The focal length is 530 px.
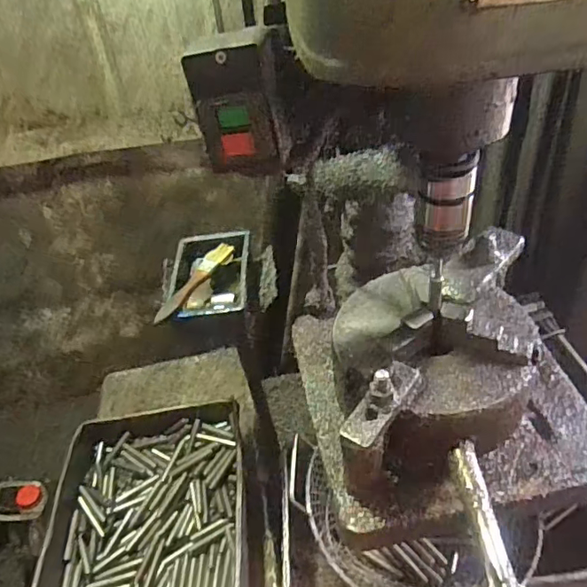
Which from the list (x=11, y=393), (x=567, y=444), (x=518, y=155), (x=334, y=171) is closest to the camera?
(x=567, y=444)

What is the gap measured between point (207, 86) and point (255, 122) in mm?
40

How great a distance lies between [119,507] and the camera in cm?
85.0

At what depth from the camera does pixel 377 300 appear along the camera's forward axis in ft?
1.88

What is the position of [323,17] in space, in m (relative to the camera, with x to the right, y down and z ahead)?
(0.015, -0.142, 0.274)

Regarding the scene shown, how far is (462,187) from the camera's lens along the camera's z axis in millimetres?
409

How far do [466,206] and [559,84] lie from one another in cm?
109.2

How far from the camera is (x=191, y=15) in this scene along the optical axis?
1096mm

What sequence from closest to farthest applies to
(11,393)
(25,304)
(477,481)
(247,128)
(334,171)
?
1. (247,128)
2. (477,481)
3. (334,171)
4. (25,304)
5. (11,393)

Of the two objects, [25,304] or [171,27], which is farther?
[25,304]

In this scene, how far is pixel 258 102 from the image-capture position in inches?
14.57

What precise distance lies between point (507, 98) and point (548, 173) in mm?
1191

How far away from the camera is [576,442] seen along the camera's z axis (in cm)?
50.5

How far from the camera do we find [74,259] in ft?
4.95

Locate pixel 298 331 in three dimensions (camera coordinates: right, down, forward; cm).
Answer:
(0.6, 4.7, 65.9)

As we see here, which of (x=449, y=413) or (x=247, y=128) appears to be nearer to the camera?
(x=247, y=128)

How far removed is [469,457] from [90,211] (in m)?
1.24

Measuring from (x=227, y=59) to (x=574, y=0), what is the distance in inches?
8.15

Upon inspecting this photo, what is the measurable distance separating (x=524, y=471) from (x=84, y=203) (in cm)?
125.2

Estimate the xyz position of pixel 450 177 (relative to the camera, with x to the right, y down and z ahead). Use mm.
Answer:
(119, -88, 404)

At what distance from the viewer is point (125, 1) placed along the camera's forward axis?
42.09 inches

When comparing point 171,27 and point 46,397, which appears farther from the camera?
point 46,397

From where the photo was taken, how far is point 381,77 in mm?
271
